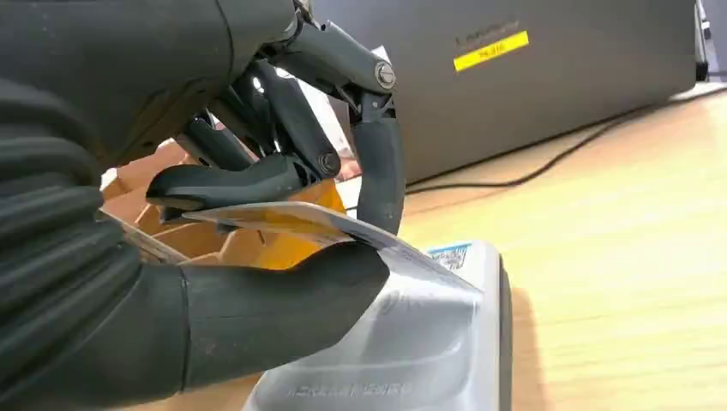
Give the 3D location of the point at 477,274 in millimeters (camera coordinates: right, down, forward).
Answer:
(45, 27, 158)

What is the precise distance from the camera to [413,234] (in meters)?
0.333

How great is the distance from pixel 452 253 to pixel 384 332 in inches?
2.25

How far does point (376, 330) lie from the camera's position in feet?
0.478

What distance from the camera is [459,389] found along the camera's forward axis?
4.23 inches

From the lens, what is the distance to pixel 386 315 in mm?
152

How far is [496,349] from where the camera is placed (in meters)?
0.122

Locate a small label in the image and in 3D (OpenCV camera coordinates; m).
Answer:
(448, 255), at (0.037, 0.021, 0.180)

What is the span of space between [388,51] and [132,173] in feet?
0.974

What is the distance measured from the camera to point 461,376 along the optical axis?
4.38 inches

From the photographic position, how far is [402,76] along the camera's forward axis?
0.428m

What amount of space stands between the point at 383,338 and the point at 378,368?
0.047ft

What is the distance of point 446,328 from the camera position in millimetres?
134

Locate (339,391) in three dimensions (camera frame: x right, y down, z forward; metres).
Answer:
(-0.011, 0.061, 0.124)
